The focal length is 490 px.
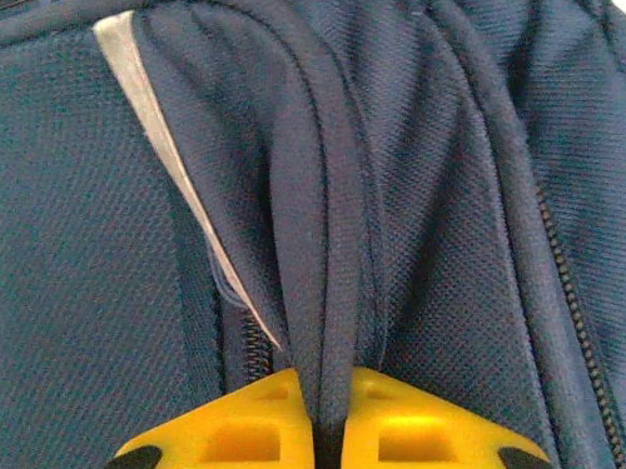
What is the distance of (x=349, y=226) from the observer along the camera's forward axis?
0.082 m

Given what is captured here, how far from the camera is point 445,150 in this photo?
0.095 metres

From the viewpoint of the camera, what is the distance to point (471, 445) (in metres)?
0.065

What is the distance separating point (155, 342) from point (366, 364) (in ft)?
0.139

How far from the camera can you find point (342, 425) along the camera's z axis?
0.234 ft

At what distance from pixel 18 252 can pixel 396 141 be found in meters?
0.081

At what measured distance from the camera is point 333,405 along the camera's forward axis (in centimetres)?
7.6

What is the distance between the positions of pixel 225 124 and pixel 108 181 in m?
0.027

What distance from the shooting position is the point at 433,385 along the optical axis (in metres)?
0.096

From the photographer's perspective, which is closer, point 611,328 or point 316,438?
point 316,438

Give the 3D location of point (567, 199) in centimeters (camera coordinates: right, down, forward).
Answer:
(5.3, -0.7, 10.1)

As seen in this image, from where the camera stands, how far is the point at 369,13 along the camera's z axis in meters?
0.100

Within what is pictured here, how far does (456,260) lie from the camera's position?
94mm

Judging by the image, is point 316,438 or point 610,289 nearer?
point 316,438

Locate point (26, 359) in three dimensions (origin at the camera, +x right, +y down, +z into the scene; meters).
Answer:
(-0.059, 0.026, 0.104)
